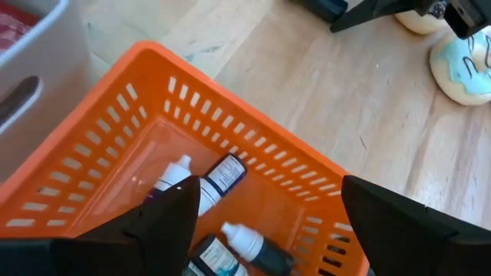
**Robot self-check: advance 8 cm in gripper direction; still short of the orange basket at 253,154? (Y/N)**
N

